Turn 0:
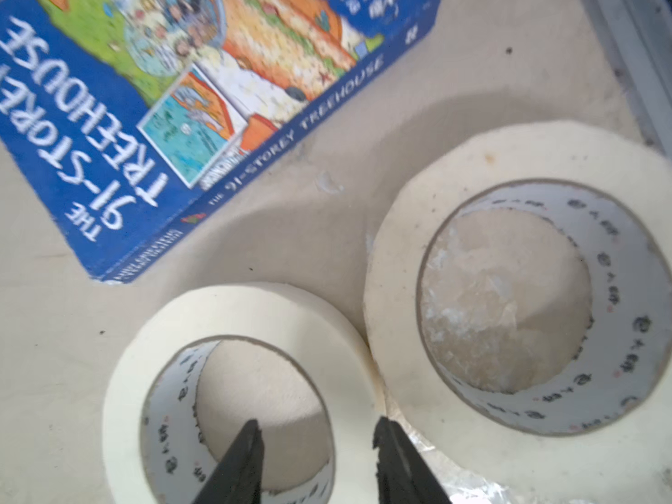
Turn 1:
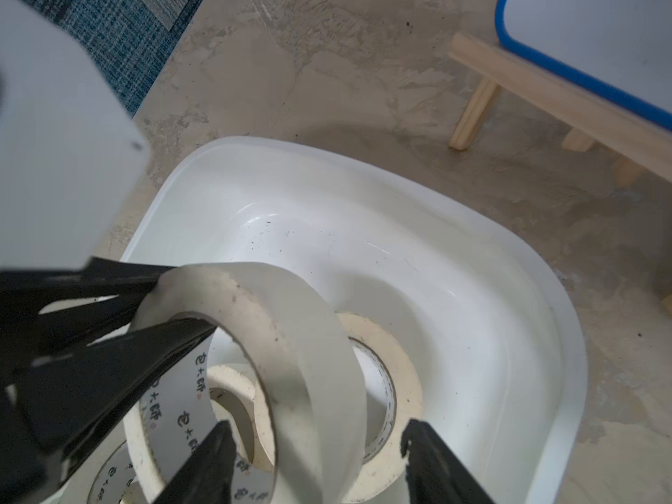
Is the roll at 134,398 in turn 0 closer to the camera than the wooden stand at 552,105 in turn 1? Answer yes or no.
yes

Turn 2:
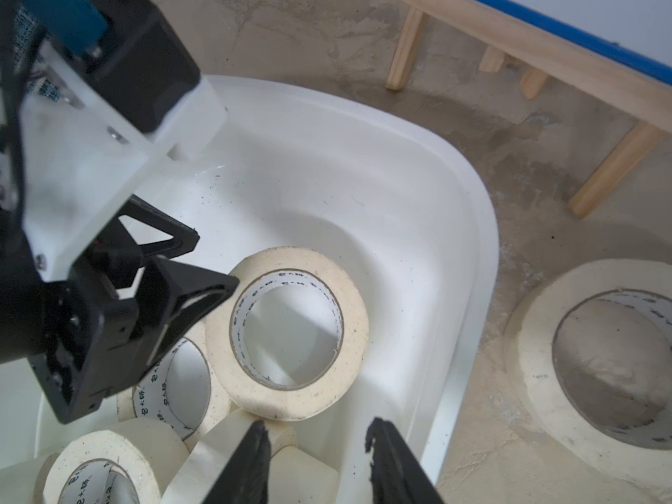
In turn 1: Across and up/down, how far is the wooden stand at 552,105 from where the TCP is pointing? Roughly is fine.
13 centimetres right, 9 centimetres up

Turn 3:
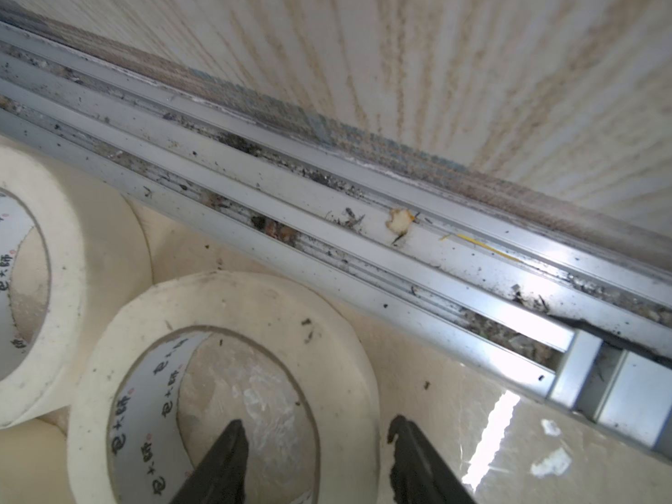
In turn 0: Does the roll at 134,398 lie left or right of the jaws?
left

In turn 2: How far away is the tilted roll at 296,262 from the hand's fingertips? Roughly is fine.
~14 centimetres

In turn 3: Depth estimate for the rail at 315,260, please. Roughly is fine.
~16 centimetres

